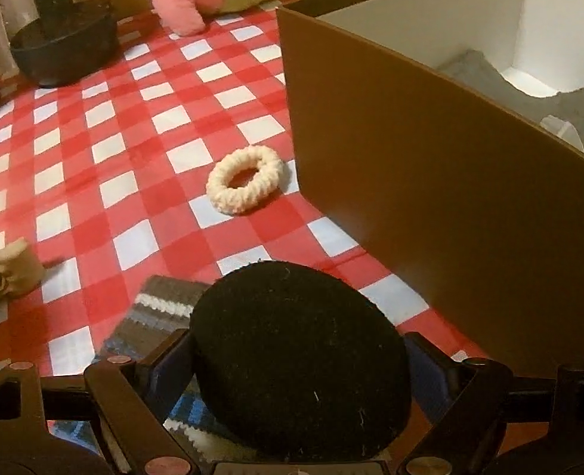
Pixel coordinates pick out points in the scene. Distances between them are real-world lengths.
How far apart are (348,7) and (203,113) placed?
168 mm

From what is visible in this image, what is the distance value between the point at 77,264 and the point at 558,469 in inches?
10.45

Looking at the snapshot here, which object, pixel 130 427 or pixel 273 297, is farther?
pixel 273 297

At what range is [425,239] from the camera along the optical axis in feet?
0.599

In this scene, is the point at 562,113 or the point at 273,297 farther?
the point at 562,113

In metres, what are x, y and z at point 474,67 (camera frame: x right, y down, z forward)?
(0.128, -0.119, 0.278)

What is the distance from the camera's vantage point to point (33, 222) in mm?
281

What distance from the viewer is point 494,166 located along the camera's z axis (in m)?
0.128

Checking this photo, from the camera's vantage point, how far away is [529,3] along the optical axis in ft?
0.943

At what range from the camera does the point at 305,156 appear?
0.233 metres

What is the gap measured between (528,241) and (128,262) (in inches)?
8.26

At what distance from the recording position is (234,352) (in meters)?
0.121

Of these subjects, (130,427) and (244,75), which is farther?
(244,75)

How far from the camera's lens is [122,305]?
23.1 centimetres

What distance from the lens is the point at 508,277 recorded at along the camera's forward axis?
14.9 centimetres

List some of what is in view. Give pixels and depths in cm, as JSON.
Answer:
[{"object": "cream scrunchie", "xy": [243, 181], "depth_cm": 27.5}, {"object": "patterned knit sock", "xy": [161, 304], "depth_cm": 21.7}, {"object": "open brown box", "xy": [418, 177], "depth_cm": 16.4}]

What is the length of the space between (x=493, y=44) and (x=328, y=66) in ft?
0.688

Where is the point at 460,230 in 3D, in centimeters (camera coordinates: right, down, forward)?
(6.3, -0.3, 16.0)
